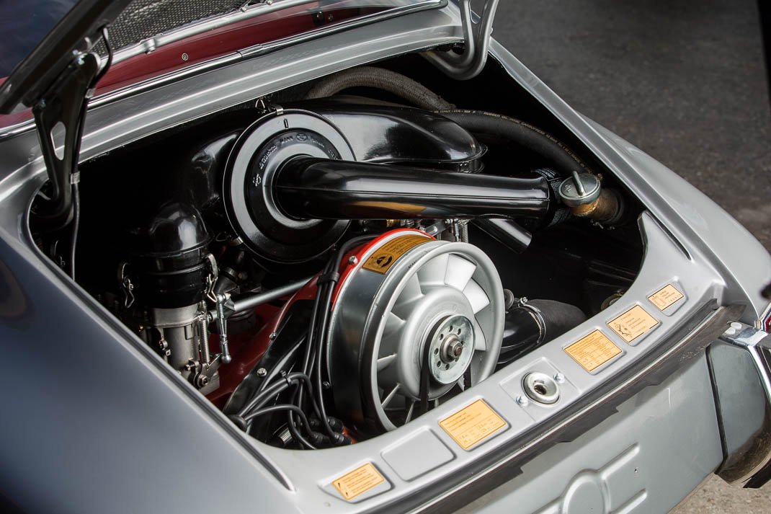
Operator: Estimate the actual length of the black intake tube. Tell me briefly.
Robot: That's around 0.40 m.
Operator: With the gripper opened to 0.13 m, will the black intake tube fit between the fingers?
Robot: Yes
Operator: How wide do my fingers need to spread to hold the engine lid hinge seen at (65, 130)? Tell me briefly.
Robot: About 0.05 m, judging by the image.
